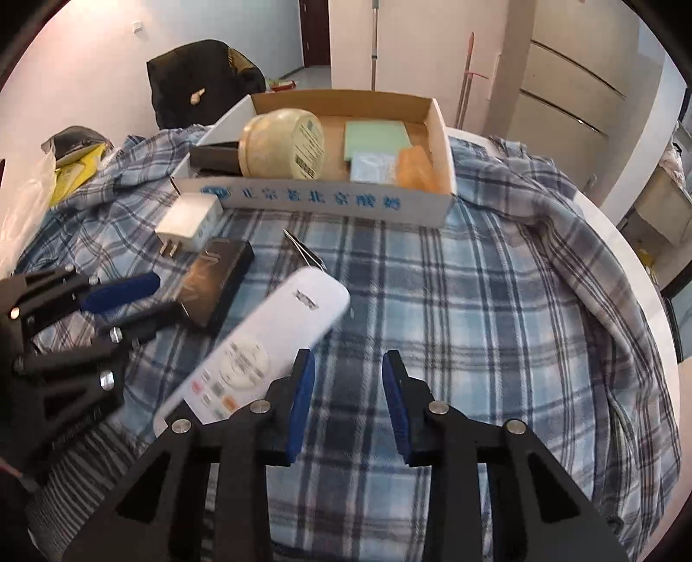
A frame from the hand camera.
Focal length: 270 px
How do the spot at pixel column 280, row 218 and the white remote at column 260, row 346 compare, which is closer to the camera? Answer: The white remote at column 260, row 346
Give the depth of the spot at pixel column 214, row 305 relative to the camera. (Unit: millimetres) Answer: 145 mm
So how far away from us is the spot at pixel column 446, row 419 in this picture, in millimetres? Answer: 69 mm
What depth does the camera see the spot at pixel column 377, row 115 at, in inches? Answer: 10.8 in
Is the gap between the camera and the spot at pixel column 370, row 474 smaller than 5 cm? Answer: No
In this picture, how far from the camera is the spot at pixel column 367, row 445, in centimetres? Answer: 12.1 cm
